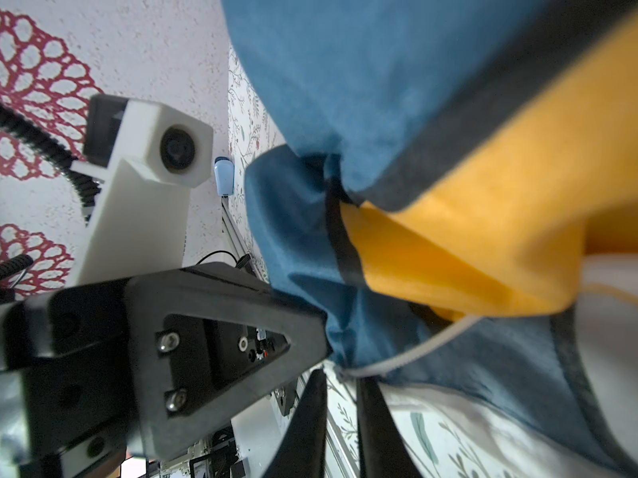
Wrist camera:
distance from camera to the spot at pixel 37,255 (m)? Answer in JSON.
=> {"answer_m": 0.477}
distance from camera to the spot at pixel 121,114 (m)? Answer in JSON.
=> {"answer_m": 0.120}
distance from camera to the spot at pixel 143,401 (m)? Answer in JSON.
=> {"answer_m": 0.098}
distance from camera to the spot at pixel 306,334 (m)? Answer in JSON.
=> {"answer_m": 0.096}
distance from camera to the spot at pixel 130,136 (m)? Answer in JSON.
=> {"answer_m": 0.115}
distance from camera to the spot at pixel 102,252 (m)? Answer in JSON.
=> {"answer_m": 0.117}
